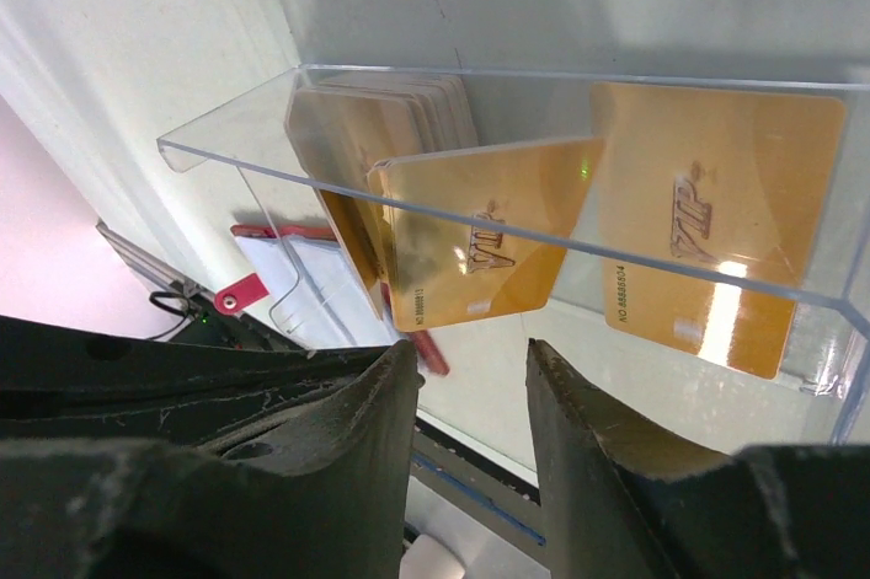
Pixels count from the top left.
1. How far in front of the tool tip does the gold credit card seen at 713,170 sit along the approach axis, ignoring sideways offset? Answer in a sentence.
The approach depth from the fingertips to the gold credit card seen at 713,170 is about 1.8 cm.
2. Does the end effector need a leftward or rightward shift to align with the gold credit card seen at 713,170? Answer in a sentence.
Compared with the jaws, the gold credit card seen at 713,170 is off to the right.
